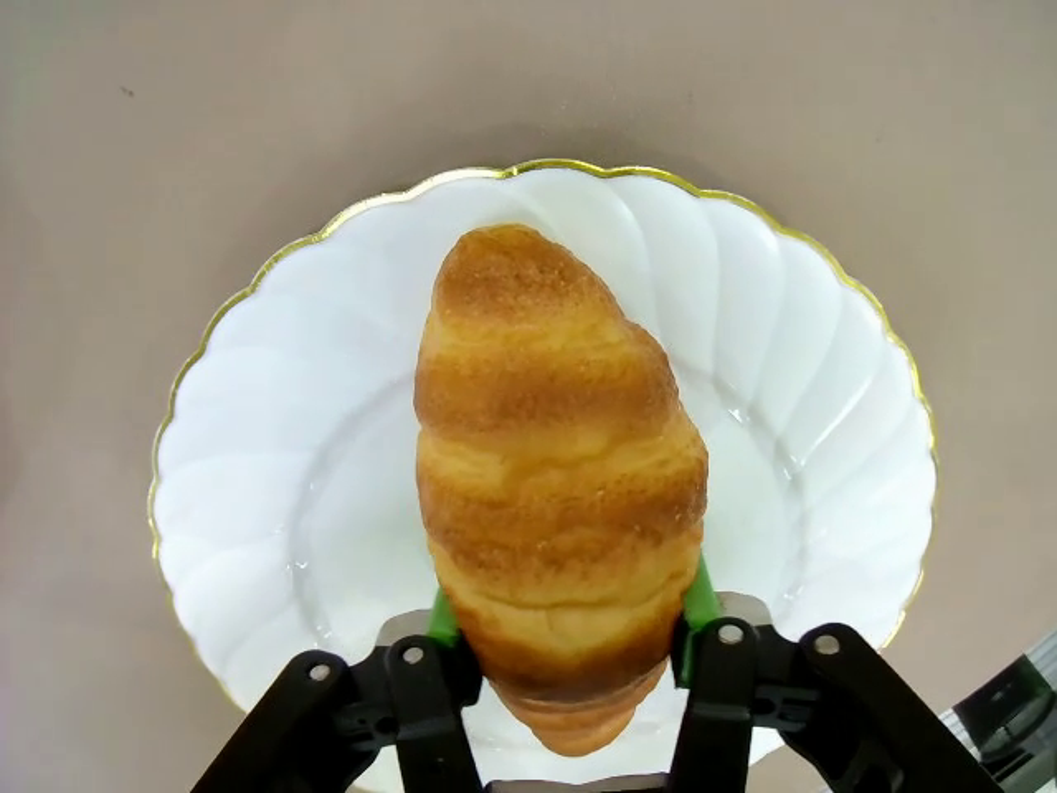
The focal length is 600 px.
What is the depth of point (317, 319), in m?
0.121
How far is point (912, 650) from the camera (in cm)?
19.0
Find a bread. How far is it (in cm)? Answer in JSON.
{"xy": [560, 479], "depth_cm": 10.3}
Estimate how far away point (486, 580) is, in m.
0.107
